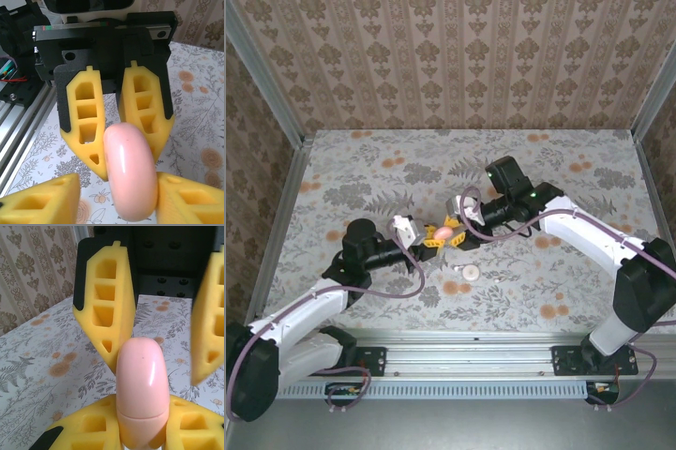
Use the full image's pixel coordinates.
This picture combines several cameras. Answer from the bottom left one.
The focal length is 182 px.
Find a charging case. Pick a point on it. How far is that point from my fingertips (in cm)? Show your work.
Where the fingertips would meet: at (142, 404), depth ≈ 9.4 cm
Charging case: at (142, 385), depth ≈ 6.3 cm
Ahead = object depth - fingertip depth = 6.3 - 9.4 = -3.1 cm
Right of the fingertips ≈ -0.1 cm
Down from the fingertips ≈ -1.8 cm
Distance = √(ahead² + right² + down²) = √((-3.1)² + (-0.1)² + (-1.8)²) = 3.6 cm
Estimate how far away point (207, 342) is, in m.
0.082
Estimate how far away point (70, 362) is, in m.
0.420
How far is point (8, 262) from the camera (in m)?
0.531
